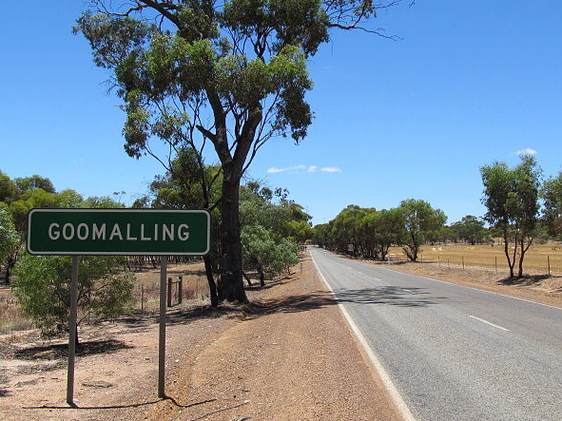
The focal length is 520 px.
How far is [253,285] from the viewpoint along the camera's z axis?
39.4 metres

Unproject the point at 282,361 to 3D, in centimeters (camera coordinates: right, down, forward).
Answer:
(4, 260, 910)

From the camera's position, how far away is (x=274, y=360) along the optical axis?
9.26 metres

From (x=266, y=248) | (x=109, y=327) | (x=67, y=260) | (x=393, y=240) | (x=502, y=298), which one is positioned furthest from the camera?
(x=393, y=240)

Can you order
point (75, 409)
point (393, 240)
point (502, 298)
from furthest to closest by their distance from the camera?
point (393, 240) > point (502, 298) > point (75, 409)

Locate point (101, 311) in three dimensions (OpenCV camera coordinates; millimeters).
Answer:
(-4215, 2358, 12572)

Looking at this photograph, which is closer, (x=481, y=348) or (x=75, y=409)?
(x=75, y=409)

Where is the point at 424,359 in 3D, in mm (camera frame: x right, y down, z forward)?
(2380, 2462, 8589)

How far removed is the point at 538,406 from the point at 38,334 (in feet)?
43.0

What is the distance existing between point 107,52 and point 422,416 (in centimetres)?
2198

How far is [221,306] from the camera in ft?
63.1

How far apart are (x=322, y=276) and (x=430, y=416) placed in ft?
113

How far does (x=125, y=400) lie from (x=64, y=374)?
2711 millimetres

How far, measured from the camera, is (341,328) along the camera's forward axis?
12673 mm

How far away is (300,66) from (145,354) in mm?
11372

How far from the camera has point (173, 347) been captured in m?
11.8

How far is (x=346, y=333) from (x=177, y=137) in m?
11.1

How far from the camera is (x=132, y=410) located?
6.69 meters

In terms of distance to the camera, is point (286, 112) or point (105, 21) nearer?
point (286, 112)

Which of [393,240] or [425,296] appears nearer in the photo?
[425,296]

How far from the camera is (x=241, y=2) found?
20.0 meters

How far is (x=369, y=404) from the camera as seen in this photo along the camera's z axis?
619 cm

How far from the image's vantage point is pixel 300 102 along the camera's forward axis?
62.2 ft
